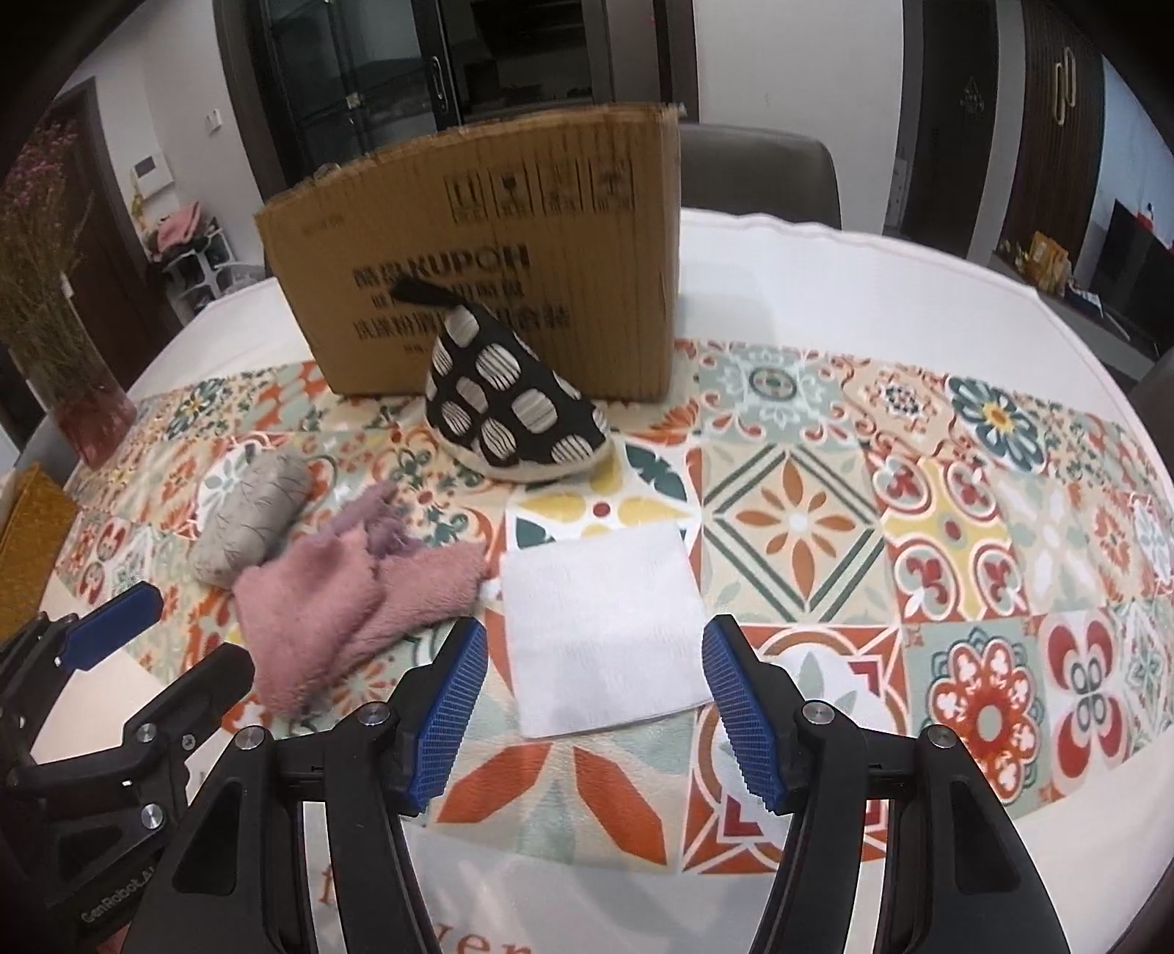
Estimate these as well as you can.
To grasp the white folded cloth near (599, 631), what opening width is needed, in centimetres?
7.7cm
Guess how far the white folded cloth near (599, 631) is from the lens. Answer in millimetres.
167mm
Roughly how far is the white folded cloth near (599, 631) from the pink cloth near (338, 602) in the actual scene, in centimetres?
10.9cm
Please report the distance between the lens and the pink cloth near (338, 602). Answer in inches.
6.5in
